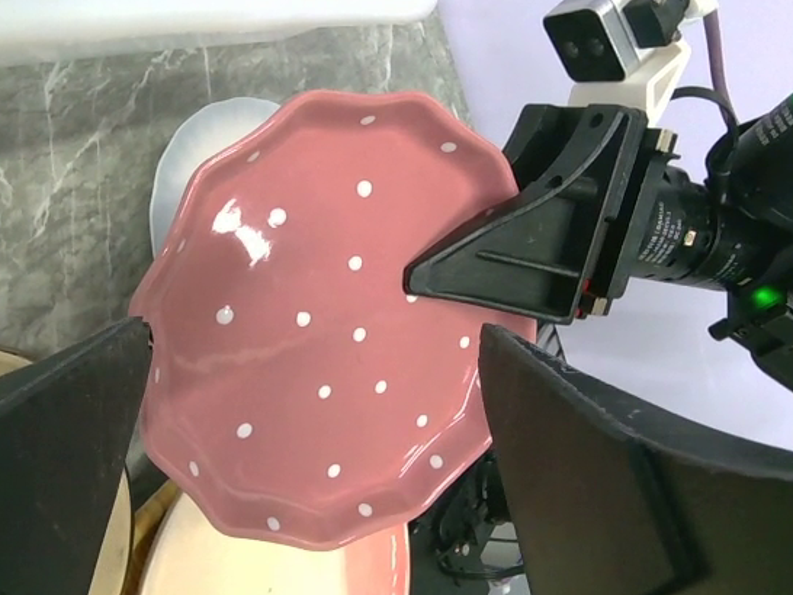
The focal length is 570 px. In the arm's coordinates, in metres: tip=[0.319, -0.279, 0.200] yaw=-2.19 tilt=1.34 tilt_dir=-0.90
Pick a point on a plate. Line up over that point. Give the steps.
Plate: at (314, 408)
Spot straight below the gripper: (25, 383)
Error right in the picture ≈ 0.077 m
Error up in the picture ≈ -0.010 m
Picture right, in the arm's axes = (cos(yaw), sin(yaw)) = (cos(-2.19), sin(-2.19)) = (-0.580, -0.814)
Picture up, in the arm's axes = (-sin(yaw), cos(yaw)) = (0.814, -0.580)
Move = error right · picture right + error up · picture up = 0.077 · (-0.580, -0.814) + (-0.010) · (0.814, -0.580) = (-0.053, -0.057) m
New position = tip + move = (0.319, -0.279) + (-0.053, -0.057) = (0.266, -0.336) m
Length of the move = √((-0.053)² + (-0.057)²) = 0.078 m
Already lined up (within 0.02 m)? 0.078 ≥ 0.02, so no
